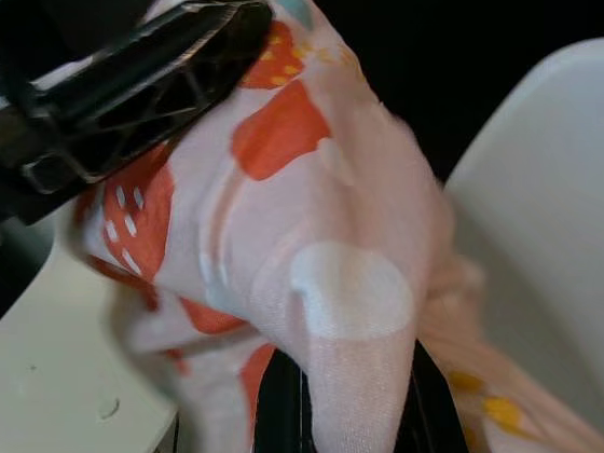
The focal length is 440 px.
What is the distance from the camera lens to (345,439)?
6.1 centimetres

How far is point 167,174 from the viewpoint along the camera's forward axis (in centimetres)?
11.0

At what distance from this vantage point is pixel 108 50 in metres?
0.107

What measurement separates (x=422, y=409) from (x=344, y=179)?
0.145 ft

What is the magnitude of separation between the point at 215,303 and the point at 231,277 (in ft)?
0.038

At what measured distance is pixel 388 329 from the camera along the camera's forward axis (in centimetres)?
6.8

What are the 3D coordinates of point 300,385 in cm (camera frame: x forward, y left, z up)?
(6.7, 0.0, -2.5)

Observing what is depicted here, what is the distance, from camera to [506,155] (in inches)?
16.96

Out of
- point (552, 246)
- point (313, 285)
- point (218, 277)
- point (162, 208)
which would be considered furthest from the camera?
point (552, 246)

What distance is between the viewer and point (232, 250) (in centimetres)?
8.6

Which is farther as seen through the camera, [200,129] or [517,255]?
[517,255]

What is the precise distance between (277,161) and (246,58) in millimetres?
41

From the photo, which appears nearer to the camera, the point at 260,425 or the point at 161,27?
the point at 260,425

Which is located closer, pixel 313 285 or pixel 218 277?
pixel 313 285

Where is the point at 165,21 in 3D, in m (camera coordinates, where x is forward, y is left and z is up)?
(0.108, 0.033, 0.050)

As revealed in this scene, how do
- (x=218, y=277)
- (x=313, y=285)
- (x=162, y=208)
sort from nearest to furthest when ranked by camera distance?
(x=313, y=285), (x=218, y=277), (x=162, y=208)

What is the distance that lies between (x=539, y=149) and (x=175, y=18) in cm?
39.8

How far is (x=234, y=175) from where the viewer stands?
0.313 ft

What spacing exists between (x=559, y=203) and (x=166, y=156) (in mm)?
400

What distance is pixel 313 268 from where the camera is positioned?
68mm

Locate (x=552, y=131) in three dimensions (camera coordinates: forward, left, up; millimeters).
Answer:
(403, -231, 88)

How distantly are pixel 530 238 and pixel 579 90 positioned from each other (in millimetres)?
140

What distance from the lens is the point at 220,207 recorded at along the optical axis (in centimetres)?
9.4
